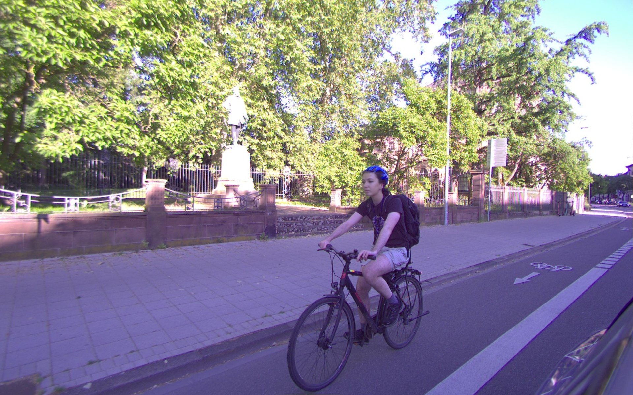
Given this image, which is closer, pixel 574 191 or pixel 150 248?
pixel 150 248

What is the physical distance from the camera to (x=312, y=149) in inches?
1210

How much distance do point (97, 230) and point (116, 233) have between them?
35cm

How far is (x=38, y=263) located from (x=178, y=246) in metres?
2.51

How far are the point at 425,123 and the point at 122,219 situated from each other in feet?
40.1

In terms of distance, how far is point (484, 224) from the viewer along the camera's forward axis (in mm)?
15635

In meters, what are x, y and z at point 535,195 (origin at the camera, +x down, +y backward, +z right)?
(0.11, -24.37, 16.62)

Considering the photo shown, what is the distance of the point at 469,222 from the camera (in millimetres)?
16479

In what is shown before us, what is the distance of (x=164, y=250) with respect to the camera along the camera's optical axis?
6.94 metres

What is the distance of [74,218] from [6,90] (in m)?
4.00

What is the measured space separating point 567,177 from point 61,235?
3931cm

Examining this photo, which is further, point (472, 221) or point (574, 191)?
point (574, 191)

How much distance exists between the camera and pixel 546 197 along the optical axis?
85.9 ft

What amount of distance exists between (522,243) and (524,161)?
26.2 m

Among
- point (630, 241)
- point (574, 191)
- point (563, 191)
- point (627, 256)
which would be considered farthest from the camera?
point (574, 191)

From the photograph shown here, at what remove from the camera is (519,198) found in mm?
22129

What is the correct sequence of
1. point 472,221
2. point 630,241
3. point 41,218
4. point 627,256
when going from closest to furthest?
point 41,218, point 627,256, point 630,241, point 472,221

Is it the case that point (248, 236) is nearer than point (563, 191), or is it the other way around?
point (248, 236)

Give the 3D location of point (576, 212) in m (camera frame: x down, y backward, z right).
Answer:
(1.48, -27.49, 22.23)

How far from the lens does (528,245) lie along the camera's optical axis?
982 centimetres

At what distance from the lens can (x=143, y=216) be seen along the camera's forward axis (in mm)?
7036

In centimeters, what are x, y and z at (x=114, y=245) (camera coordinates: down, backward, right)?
(102, -670, -405)

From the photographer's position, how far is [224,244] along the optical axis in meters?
7.89
